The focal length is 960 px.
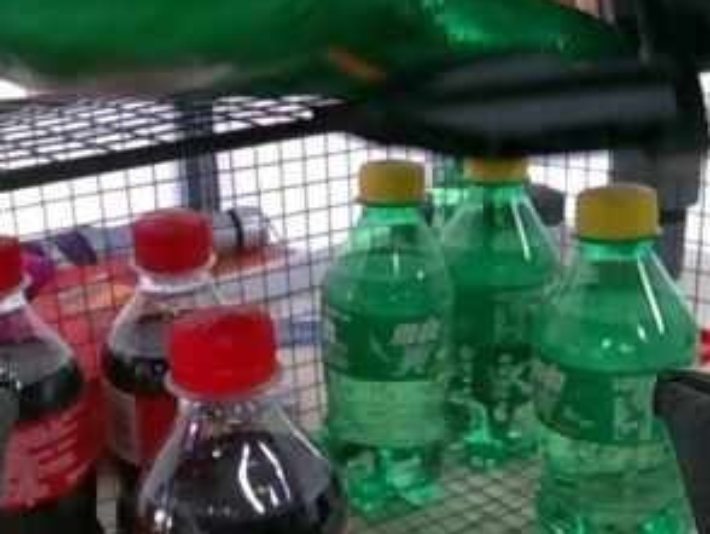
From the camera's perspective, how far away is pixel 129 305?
0.356 metres

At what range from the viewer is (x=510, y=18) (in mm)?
196

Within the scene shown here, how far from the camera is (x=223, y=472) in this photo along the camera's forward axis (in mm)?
251

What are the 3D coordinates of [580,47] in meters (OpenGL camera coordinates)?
(0.046, 0.045, -0.202)

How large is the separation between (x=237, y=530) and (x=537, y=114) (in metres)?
0.131

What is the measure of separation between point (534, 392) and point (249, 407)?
159mm

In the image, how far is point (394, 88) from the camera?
203 millimetres

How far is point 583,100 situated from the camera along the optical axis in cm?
18.8

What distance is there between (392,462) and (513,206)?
13.5 cm

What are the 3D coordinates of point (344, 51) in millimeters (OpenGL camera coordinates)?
(-3, 43, -193)

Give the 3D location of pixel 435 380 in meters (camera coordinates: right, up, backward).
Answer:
(0.034, -0.051, -0.422)

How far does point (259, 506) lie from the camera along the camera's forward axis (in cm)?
24.8

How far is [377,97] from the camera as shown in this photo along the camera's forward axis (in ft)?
0.671

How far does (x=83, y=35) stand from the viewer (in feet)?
0.557

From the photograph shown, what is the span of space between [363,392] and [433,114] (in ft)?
0.776

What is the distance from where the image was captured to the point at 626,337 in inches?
13.93

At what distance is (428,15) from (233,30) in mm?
39

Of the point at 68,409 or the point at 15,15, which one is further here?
the point at 68,409

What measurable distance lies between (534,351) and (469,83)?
20.2 cm
